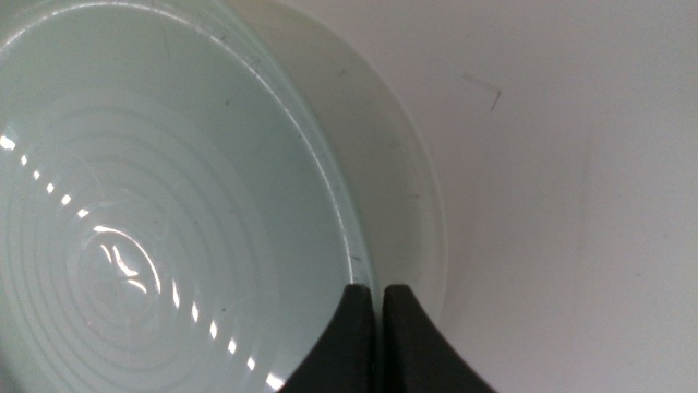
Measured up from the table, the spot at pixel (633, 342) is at 0 millimetres.
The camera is 178 millimetres above the table.
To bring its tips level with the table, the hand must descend 66 millimetres.
